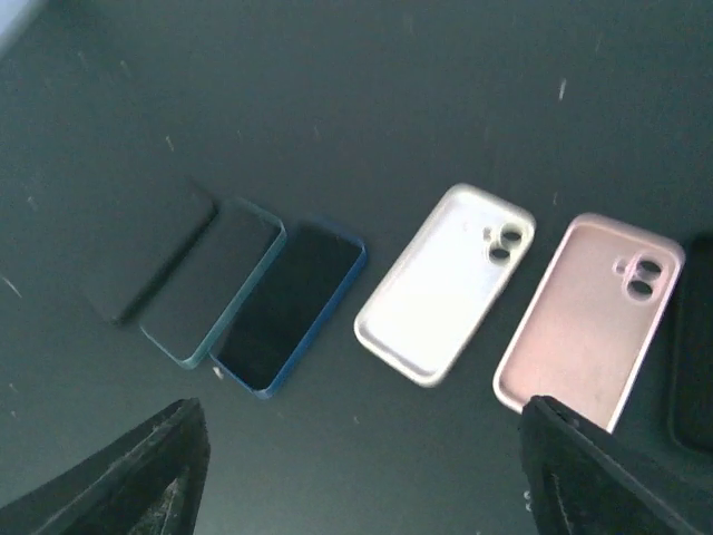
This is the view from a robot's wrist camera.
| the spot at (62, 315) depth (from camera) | 42.2 cm |
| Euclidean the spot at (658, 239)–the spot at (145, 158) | 49.0 cm |
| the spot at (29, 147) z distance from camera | 54.1 cm |
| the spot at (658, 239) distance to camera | 31.0 cm |
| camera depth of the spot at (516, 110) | 38.4 cm |
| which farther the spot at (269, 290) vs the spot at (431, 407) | the spot at (269, 290) |
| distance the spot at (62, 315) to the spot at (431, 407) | 36.1 cm |
